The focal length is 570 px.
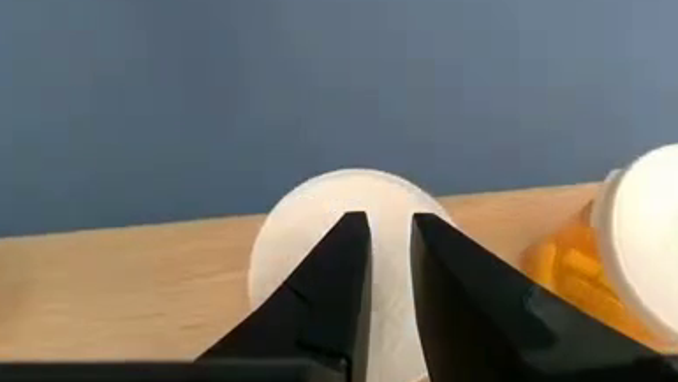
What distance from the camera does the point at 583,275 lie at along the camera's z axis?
5.70 inches

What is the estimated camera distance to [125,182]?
235 mm

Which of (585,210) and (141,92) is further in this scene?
(141,92)

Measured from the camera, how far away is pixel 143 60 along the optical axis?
254mm

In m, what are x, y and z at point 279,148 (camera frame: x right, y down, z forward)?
(-0.025, -0.018, 0.243)

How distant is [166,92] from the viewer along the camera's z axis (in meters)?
0.249

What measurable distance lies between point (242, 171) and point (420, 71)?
3.63 inches

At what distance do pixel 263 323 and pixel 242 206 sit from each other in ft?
0.559

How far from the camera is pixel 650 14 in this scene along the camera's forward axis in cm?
27.5

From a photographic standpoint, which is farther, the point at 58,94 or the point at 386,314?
the point at 58,94

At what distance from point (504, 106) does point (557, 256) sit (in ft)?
0.350

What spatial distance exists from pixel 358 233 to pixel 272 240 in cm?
2.8

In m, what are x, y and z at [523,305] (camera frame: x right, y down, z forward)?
(0.023, 0.014, 0.071)

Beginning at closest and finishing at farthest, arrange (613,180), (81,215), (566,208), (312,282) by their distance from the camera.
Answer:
1. (312,282)
2. (613,180)
3. (566,208)
4. (81,215)

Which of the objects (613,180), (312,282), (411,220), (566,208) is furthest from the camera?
(566,208)

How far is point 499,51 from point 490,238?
4.43 inches

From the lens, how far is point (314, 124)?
24.8 centimetres

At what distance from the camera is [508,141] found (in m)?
0.249

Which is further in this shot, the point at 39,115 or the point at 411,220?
the point at 39,115

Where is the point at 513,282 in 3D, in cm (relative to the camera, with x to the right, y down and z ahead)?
(2.3, 1.2, 7.7)

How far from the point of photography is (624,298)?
123mm

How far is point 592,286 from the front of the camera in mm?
141

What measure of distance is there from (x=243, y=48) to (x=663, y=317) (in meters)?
0.200
